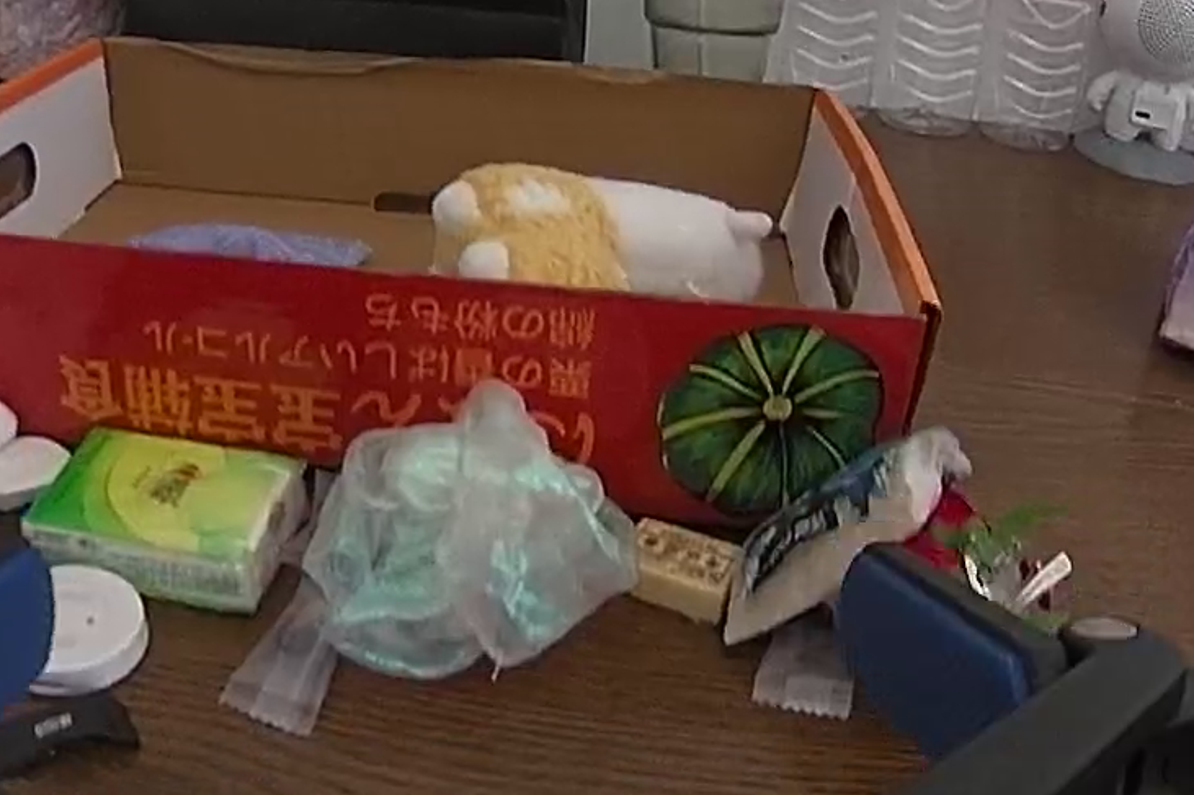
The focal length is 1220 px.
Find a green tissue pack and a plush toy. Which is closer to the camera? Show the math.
Green tissue pack: pixel (180, 518), depth ≈ 30.6 cm
Plush toy: pixel (533, 224), depth ≈ 39.0 cm
Comparison: 30.6 < 39.0
Closer: green tissue pack
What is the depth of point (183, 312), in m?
0.325
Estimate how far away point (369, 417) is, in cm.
33.0
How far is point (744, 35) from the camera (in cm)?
65.5
